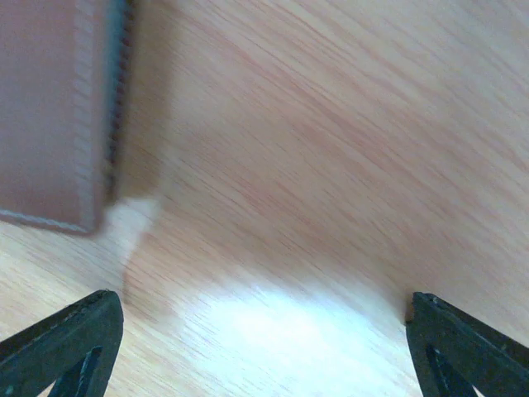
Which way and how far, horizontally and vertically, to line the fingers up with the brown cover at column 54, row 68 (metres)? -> left by 0.053 m, then up by 0.066 m
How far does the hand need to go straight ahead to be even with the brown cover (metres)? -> about 0.015 m
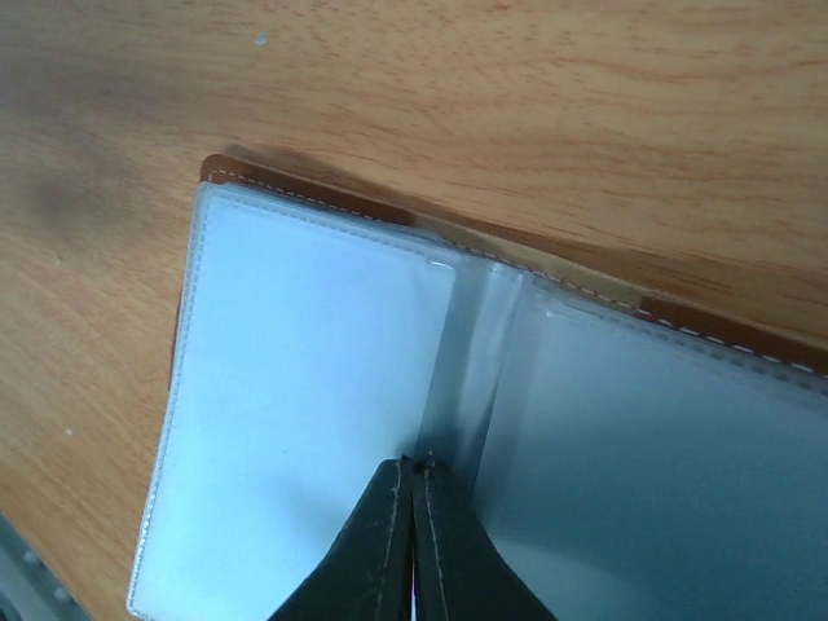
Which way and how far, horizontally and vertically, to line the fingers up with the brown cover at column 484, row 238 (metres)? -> right by 0.012 m, then up by 0.044 m
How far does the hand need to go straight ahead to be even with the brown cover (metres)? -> about 0.013 m
